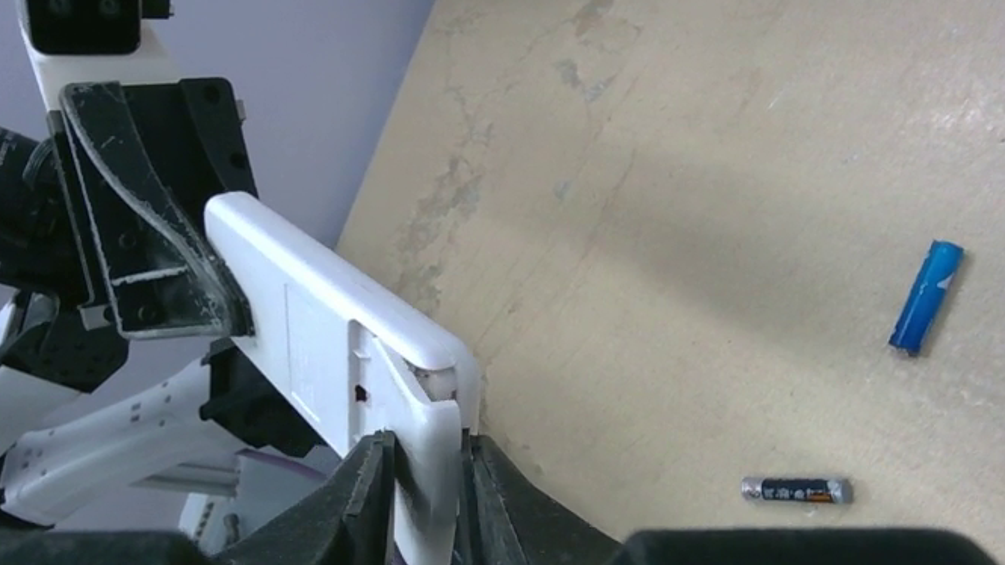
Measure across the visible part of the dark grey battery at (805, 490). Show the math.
Actual size ≈ 4.3 cm
Edge pixels: (741, 490), (851, 490)
Apparent size = 851 - 741 = 110 px
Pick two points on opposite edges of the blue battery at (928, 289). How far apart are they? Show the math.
Actual size ≈ 4.3 cm
Edge pixels: (902, 349), (950, 243)
Apparent size = √((950 - 902)² + (349 - 243)²) = 116 px
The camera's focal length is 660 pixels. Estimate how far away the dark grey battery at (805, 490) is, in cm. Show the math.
Depth = focal length · actual size / apparent size = 660 · 4.3 / 110 = 25.8 cm
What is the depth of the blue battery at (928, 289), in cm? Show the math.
Depth = focal length · actual size / apparent size = 660 · 4.3 / 116 = 24.5 cm
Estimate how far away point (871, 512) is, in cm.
25.0
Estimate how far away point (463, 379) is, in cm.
14.8
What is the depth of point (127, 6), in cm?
26.4
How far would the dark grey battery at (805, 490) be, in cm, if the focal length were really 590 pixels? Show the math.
Depth = focal length · actual size / apparent size = 590 · 4.3 / 110 = 23.1 cm
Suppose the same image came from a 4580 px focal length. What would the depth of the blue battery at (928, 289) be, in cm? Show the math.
Depth = focal length · actual size / apparent size = 4580 · 4.3 / 116 = 169.8 cm
